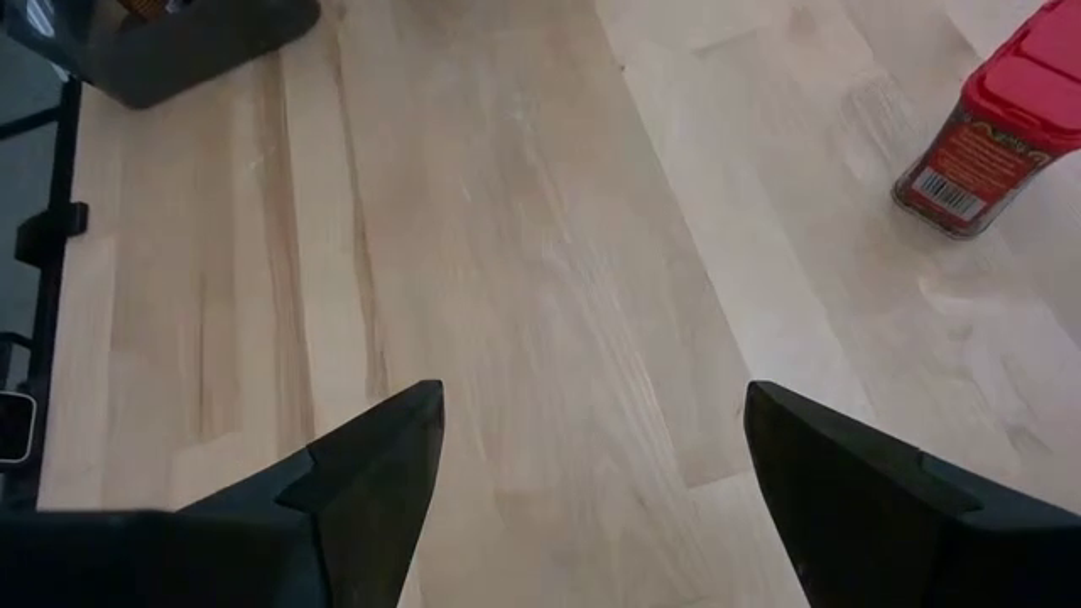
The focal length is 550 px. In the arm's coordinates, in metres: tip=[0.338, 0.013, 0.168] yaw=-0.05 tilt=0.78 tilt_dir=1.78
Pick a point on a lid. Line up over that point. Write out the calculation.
Lid: at (1026, 81)
Spot straight below the gripper: (649, 475)
Error right in the image ≈ 0.159 m
Error up in the image ≈ 0.138 m
Image right, in the arm's axes = (cos(yaw), sin(yaw)) = (cos(-0.05), sin(-0.05)) = (0.999, -0.050)
Image up, in the arm's axes = (-sin(yaw), cos(yaw)) = (0.050, 0.999)
Move = error right × image right + error up × image up = 0.159 × (0.999, -0.050) + 0.138 × (0.050, 0.999) = (0.166, 0.130) m
Goal = tip + move = (0.338, 0.013) + (0.166, 0.130) = (0.504, 0.143) m
Distance to move = √(0.166² + 0.130²) = 0.211 m
Lined up before the move (within 0.02 m)? 0.211 ≥ 0.02, so no
